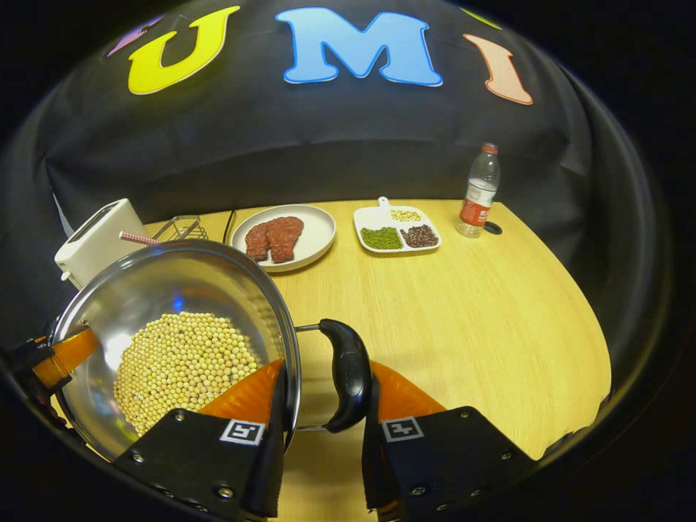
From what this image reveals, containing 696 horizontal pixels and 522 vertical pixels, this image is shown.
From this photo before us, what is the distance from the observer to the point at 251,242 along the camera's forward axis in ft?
1.356

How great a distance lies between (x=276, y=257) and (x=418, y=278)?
0.785 feet

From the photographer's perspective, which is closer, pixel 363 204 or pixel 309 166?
pixel 309 166

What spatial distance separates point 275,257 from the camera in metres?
0.380

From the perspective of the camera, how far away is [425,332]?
29.1cm

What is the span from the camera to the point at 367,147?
468 millimetres

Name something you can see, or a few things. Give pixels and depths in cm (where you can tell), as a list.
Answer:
- pot (178, 290): 18.7 cm
- wooden table (468, 312): 31.2 cm
- water bottle (479, 192)

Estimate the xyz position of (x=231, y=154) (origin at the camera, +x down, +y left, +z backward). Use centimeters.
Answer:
(-28.1, 25.7, -43.7)

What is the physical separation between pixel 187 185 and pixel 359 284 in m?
0.513

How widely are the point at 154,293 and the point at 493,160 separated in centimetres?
56.7

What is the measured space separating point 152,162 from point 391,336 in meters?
0.695

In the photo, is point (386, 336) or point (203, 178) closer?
point (386, 336)

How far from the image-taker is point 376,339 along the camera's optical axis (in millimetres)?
286

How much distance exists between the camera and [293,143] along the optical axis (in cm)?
44.4

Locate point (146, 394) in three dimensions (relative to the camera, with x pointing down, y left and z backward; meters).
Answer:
(0.138, 0.174, -0.115)

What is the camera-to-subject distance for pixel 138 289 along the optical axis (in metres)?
0.170

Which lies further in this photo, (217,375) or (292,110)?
(292,110)

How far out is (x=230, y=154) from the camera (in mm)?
435
